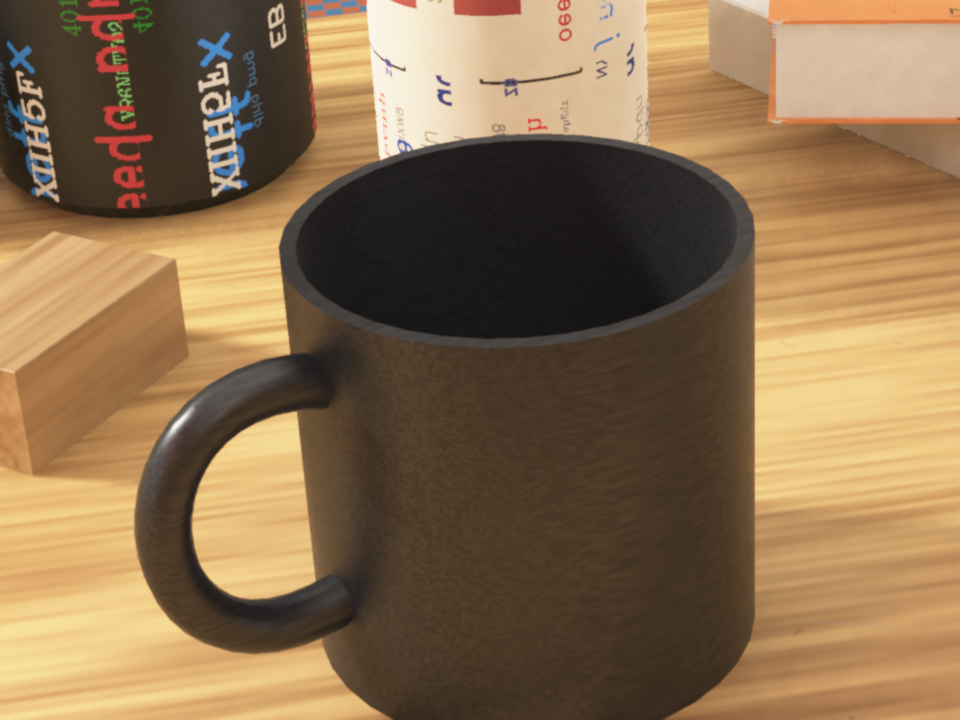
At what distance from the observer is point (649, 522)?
1.333 feet

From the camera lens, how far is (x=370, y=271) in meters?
0.454

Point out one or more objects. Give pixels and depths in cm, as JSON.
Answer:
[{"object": "block", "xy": [80, 340], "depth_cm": 51.9}]

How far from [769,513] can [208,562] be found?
0.116m

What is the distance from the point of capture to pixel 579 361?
0.386 m

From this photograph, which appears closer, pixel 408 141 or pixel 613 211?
pixel 613 211

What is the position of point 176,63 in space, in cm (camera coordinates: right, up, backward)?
(-7.7, 7.6, -60.0)

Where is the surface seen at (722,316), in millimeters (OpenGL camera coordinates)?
(41, 7, -401)

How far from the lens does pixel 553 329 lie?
474mm

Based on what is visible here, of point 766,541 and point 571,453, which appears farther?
point 766,541

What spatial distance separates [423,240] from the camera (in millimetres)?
460

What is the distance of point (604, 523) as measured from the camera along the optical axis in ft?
1.320

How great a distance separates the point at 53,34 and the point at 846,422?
0.743ft

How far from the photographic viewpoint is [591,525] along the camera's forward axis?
1.318 ft

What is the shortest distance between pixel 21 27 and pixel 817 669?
0.281 meters

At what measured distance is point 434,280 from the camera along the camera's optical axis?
1.525ft

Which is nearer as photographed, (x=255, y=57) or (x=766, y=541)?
(x=766, y=541)

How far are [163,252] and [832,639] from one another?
0.763ft
